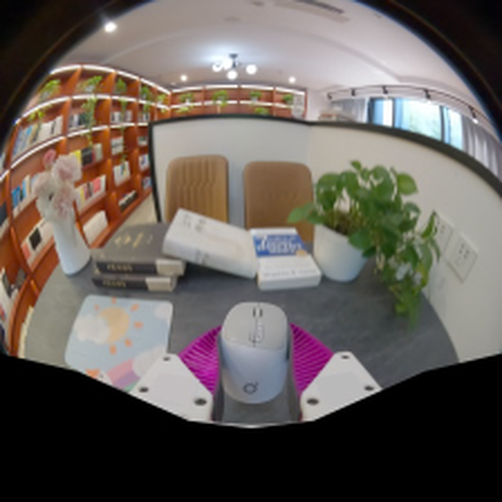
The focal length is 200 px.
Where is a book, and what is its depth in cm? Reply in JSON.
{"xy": [285, 263], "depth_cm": 45.0}
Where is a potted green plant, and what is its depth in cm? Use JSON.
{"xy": [364, 211], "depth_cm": 29.9}
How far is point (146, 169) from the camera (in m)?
3.016
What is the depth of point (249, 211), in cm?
99.2
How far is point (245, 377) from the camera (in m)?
0.115
